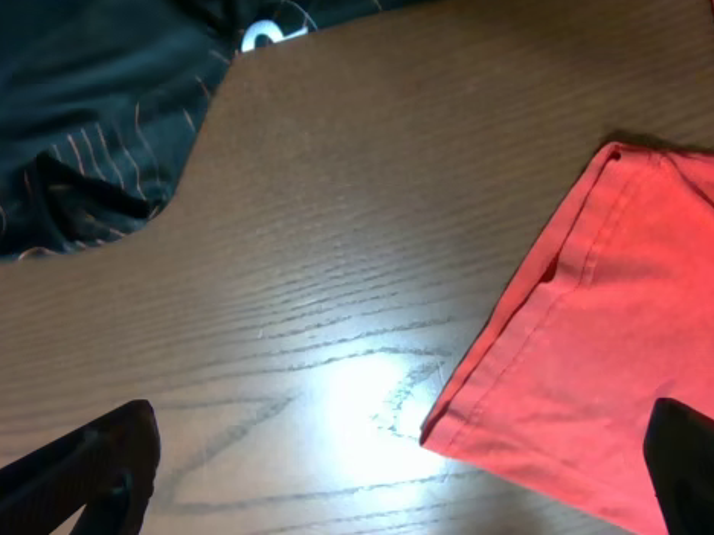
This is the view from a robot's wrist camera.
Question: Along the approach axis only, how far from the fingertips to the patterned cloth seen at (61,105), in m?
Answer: The patterned cloth seen at (61,105): 0.172m.

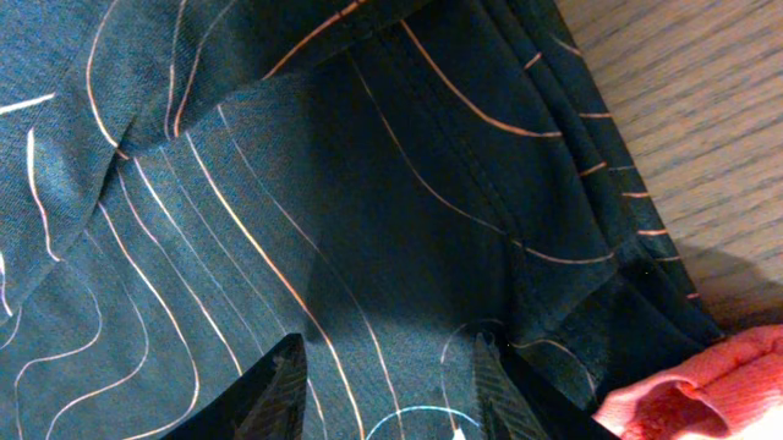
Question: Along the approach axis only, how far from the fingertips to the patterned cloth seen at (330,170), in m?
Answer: The patterned cloth seen at (330,170): 0.015m.

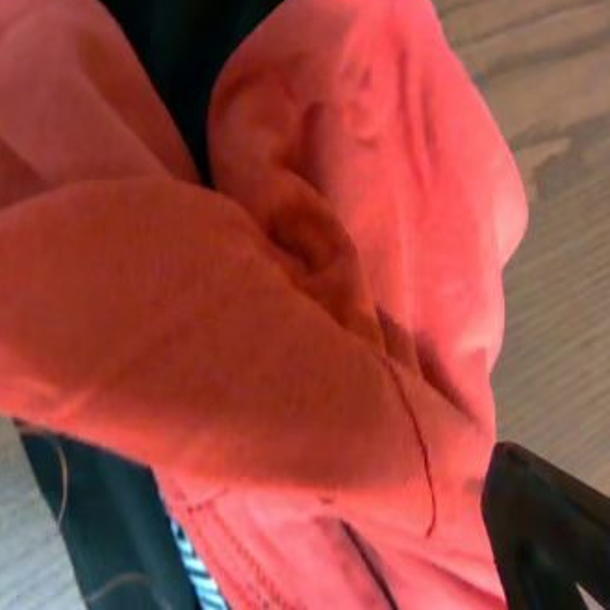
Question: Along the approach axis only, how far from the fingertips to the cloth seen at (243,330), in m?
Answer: The cloth seen at (243,330): 0.033m.

